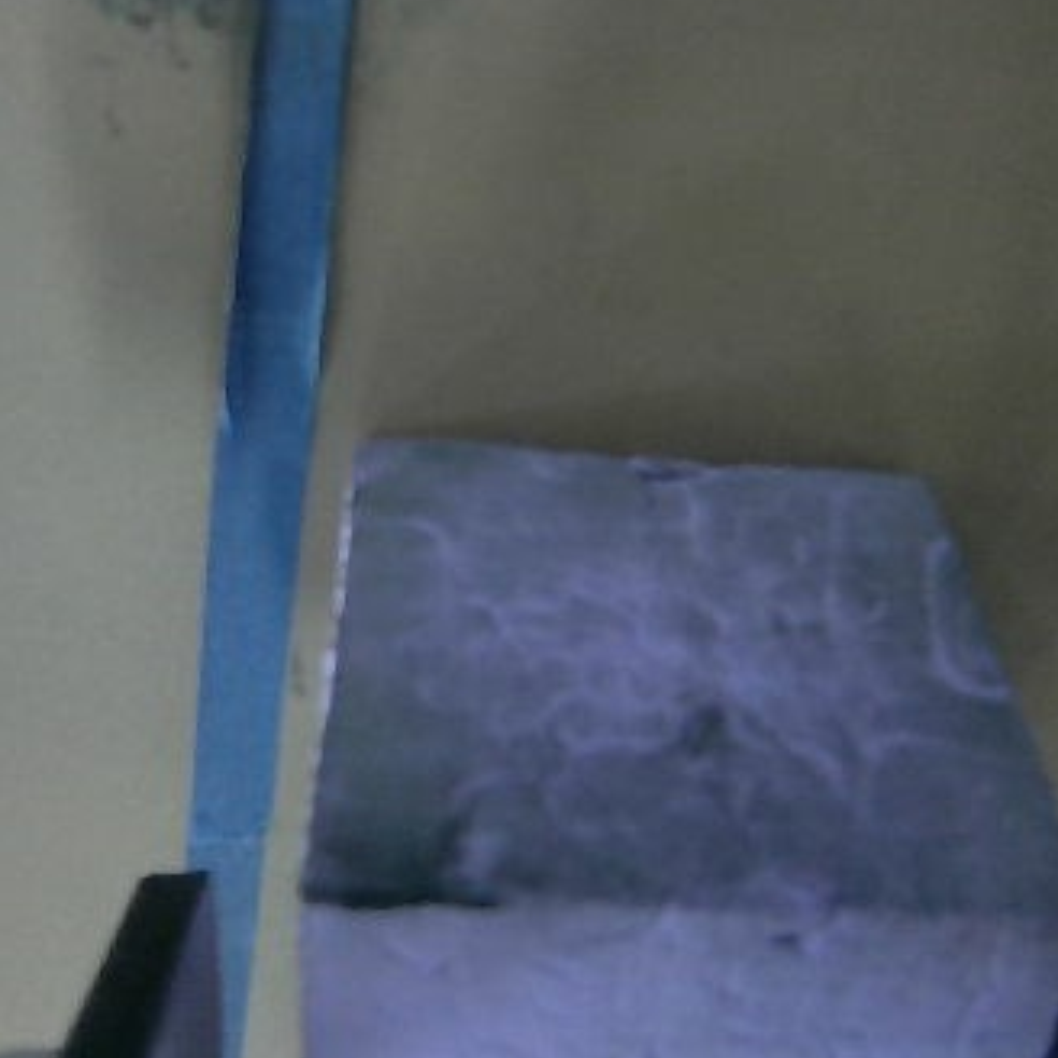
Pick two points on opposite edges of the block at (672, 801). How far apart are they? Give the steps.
Real size ≈ 6.0 cm
Edge pixels: (317, 801), (1053, 801)
Apparent size = 1053 - 317 = 736 px
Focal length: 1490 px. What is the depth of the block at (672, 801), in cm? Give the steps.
Depth = focal length * real size / apparent size = 1490 * 6.0 / 736 = 12.1 cm
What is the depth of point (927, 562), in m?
0.15
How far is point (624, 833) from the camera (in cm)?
11.4
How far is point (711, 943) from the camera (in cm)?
11.1
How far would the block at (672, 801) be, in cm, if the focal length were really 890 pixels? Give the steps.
Depth = focal length * real size / apparent size = 890 * 6.0 / 736 = 7.3 cm
